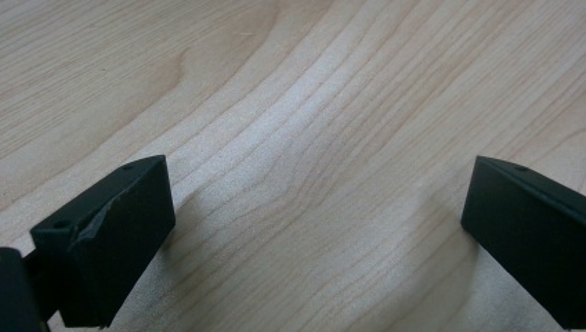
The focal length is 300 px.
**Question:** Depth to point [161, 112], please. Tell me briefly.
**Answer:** About 7.7cm.

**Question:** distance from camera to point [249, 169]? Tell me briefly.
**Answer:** Looks like 7.1cm.

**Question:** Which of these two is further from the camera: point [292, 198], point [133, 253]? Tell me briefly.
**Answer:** Point [292, 198] is farther.

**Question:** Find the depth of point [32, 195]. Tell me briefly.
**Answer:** It's about 6.8cm away.

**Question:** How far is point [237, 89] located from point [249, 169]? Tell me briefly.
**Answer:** Around 2.4cm.

